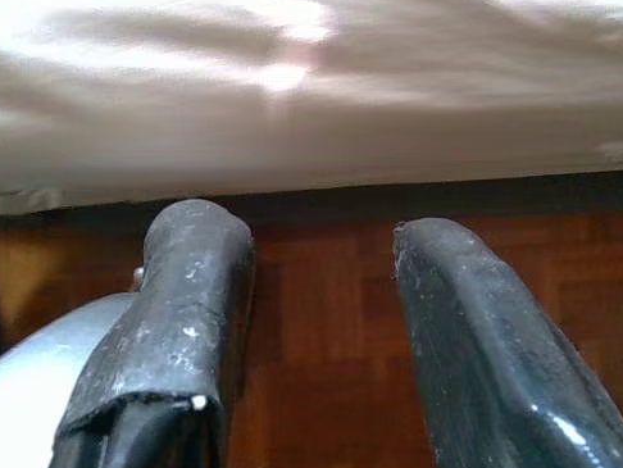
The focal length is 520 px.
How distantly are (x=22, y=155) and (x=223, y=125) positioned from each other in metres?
0.10

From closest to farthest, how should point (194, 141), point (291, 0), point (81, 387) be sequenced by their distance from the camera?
point (81, 387) → point (291, 0) → point (194, 141)

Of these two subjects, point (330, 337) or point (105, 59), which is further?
point (330, 337)

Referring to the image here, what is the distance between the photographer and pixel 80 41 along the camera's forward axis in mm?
212

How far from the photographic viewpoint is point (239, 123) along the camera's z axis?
9.57 inches

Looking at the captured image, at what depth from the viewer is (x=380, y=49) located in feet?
0.73

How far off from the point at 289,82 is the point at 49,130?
0.12m

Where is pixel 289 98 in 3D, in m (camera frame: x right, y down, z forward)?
(-0.011, -0.064, 0.236)

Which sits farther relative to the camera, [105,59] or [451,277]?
[105,59]

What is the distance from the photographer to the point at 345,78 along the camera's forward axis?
0.760 ft

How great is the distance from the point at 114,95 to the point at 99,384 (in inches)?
7.87

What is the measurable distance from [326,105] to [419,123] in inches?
1.97

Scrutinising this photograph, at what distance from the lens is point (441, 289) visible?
75 millimetres

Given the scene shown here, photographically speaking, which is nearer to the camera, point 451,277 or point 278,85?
point 451,277

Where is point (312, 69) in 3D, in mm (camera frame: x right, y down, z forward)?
(0, -74, 227)

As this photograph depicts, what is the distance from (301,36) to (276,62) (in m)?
0.02

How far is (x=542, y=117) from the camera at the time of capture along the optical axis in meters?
0.26

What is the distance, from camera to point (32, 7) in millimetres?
205

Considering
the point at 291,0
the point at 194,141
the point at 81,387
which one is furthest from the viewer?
the point at 194,141

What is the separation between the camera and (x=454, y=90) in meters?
0.24

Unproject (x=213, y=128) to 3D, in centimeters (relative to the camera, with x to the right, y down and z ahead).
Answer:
(-4.8, -5.1, 24.3)

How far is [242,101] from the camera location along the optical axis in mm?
235

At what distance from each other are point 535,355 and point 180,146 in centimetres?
21.8
